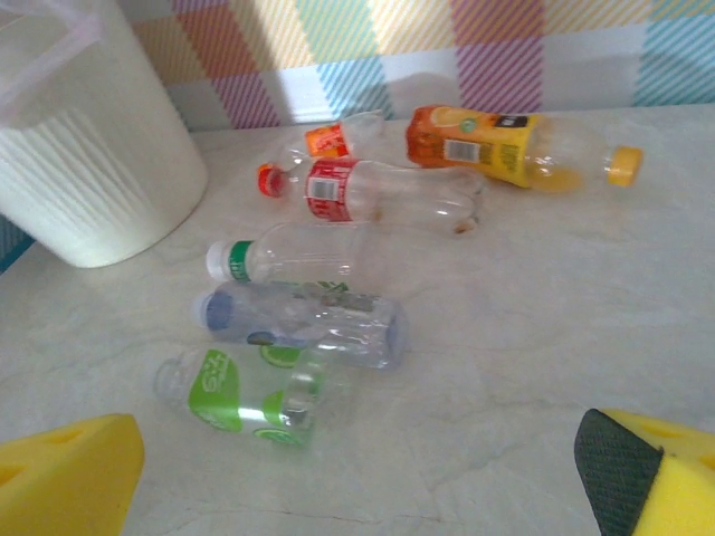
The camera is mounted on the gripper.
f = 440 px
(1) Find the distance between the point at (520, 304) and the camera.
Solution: Approx. 13.1 inches.
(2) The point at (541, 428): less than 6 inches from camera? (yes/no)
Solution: No.
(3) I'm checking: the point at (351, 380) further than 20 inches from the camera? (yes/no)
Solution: No.
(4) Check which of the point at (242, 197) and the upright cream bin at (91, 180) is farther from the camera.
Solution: The point at (242, 197).
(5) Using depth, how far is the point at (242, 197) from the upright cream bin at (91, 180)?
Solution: Approx. 6.4 inches.
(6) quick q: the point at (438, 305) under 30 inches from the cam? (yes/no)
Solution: Yes.
